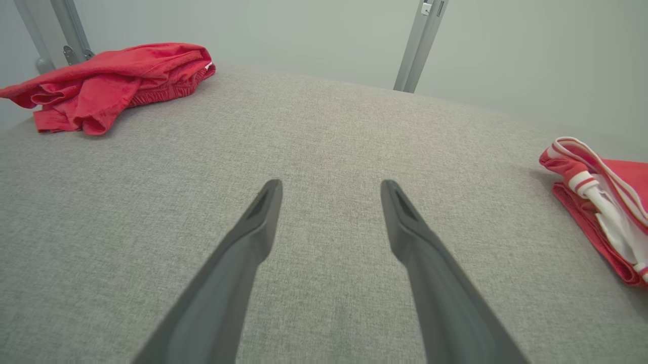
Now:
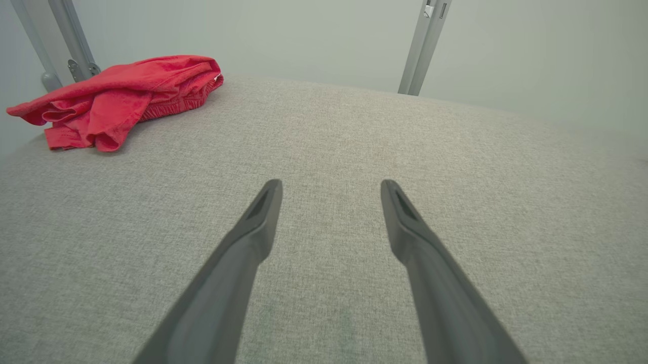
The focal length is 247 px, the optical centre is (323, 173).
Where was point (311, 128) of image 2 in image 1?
[299, 119]
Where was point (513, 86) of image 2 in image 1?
[508, 87]
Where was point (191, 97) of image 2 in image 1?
[181, 85]
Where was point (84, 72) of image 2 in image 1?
[80, 59]
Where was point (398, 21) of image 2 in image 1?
[395, 17]
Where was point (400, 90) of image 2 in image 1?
[395, 86]
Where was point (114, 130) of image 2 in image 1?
[101, 114]
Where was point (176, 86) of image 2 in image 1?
[165, 73]
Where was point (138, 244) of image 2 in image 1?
[118, 225]
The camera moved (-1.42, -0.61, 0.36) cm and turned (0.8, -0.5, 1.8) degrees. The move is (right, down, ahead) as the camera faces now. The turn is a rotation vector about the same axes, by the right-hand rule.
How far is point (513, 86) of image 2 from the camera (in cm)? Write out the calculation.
Same point in image 1: (508, 87)
Lens distortion: small
Without the rotation = (508, 87) rotated by (-0.8, 0.5, -1.8) degrees = (508, 85)
Disparity in x = 508 - 513 = -5 px, too small to triangulate
Depth ≈ 72.0 cm
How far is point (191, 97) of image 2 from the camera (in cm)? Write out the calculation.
Same point in image 1: (181, 85)
Lens distortion: small
Without the rotation = (181, 85) rotated by (-0.8, 0.5, -1.8) degrees = (182, 94)
Disparity in x = 182 - 191 = -9 px, too small to triangulate
Depth ≈ 30.2 cm
